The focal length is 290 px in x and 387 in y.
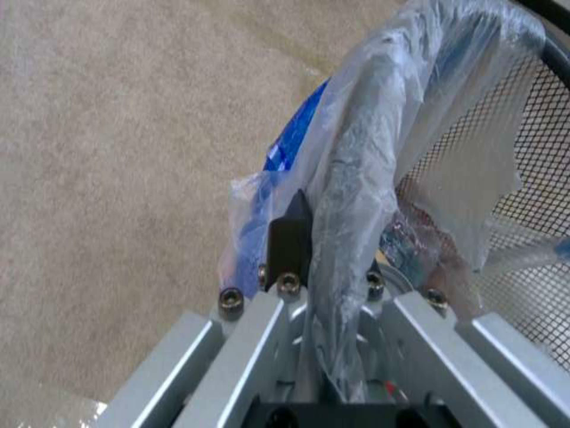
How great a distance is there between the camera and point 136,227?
1.443 ft

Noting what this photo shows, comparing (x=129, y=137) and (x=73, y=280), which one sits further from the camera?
(x=129, y=137)

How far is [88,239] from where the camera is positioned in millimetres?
415

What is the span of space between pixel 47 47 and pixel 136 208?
28.3 cm

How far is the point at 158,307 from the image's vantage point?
41.1cm

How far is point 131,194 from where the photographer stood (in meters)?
0.46

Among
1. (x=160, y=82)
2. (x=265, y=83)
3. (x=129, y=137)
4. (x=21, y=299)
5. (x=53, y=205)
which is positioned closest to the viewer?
(x=21, y=299)

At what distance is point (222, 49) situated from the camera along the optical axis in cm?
61.2

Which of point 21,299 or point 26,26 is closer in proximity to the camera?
point 21,299

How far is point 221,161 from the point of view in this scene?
52.0 cm

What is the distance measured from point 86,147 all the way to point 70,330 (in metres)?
0.21

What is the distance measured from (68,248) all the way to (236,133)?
29.7cm

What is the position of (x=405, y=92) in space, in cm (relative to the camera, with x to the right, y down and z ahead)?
(4.6, -3.4, 11.1)

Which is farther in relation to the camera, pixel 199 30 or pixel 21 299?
pixel 199 30

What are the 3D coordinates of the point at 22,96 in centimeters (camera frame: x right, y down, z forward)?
(-41.9, -13.7, 46.0)

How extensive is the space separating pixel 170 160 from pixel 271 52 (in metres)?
0.30

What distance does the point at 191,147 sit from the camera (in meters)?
0.51

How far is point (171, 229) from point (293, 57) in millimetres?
404

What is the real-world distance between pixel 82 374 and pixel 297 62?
0.58 m

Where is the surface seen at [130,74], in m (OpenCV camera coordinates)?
(-0.283, -0.187, 0.529)

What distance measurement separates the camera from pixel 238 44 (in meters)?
0.63

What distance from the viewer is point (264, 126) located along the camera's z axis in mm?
573

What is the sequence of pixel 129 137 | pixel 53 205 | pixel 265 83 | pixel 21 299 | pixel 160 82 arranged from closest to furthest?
pixel 21 299
pixel 53 205
pixel 129 137
pixel 160 82
pixel 265 83
